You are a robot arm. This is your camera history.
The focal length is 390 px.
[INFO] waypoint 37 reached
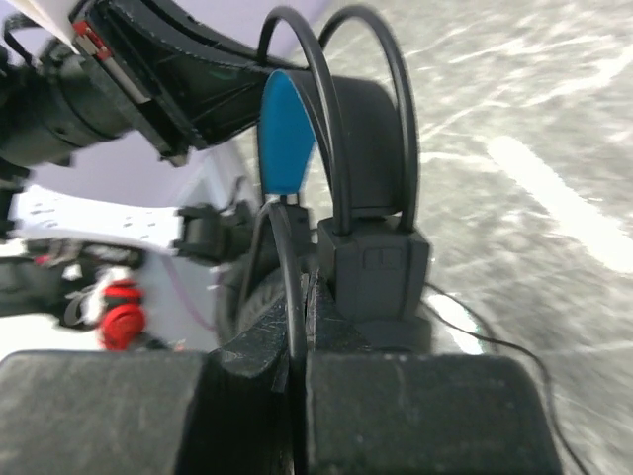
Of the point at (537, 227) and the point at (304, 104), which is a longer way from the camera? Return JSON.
{"value": "point at (537, 227)"}

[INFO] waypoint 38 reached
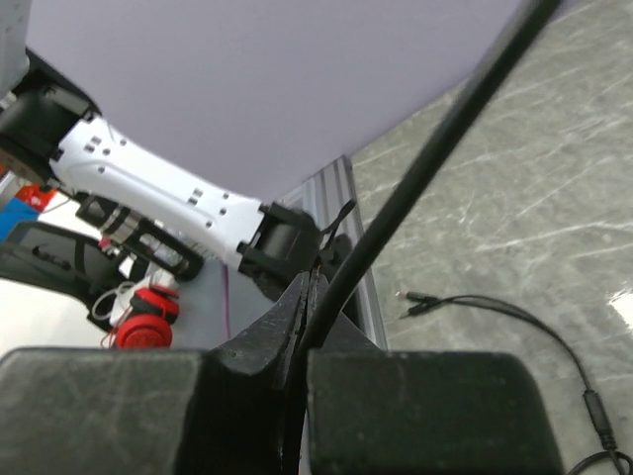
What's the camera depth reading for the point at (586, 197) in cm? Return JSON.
{"value_cm": 35.5}

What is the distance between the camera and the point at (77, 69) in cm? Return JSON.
{"value_cm": 55.8}

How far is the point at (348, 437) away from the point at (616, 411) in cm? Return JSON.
{"value_cm": 31.3}

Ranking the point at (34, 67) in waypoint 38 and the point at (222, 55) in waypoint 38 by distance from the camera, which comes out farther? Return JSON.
{"value": "point at (222, 55) in waypoint 38"}

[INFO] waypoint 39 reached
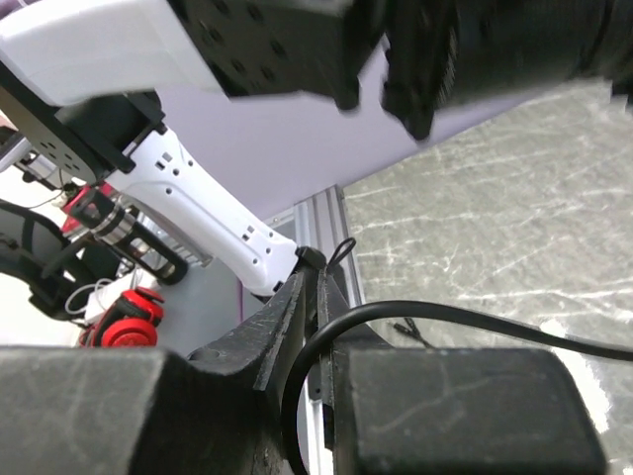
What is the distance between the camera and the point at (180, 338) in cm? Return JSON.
{"value_cm": 68.3}

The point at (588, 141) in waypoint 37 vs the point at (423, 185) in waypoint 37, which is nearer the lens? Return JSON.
{"value": "point at (588, 141) in waypoint 37"}

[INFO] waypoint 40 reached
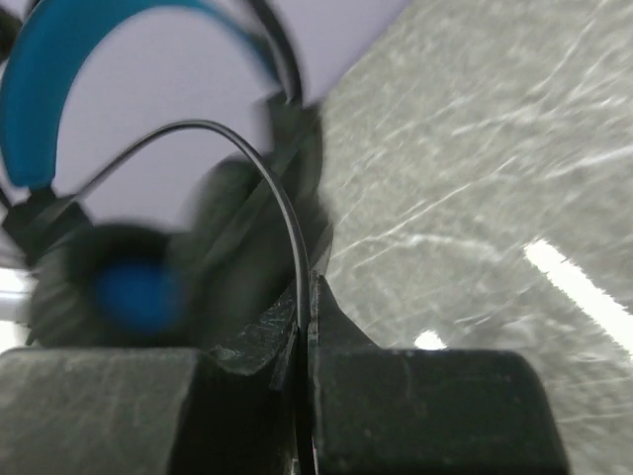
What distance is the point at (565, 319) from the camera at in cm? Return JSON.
{"value_cm": 27.2}

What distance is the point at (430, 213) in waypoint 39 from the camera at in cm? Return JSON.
{"value_cm": 58.9}

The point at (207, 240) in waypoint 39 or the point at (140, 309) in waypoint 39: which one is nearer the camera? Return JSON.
{"value": "point at (207, 240) in waypoint 39"}

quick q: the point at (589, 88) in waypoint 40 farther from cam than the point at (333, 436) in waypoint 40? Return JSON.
{"value": true}

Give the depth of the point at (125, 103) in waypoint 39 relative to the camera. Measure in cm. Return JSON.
{"value_cm": 31.8}

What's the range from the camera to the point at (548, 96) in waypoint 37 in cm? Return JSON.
{"value_cm": 41.7}

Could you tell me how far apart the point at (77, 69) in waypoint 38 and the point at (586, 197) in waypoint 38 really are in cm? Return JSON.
{"value_cm": 66.5}

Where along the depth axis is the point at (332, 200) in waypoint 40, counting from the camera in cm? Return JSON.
{"value_cm": 52.7}

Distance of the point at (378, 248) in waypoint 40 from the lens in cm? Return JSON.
{"value_cm": 42.8}

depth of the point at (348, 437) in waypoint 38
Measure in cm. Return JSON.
{"value_cm": 2.9}

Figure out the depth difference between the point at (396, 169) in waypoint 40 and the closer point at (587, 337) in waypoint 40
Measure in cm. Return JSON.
{"value_cm": 21.1}

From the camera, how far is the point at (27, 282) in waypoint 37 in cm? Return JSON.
{"value_cm": 165.0}

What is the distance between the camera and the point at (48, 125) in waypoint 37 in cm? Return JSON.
{"value_cm": 24.1}

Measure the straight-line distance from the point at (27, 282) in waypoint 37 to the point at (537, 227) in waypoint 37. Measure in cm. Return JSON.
{"value_cm": 196.1}

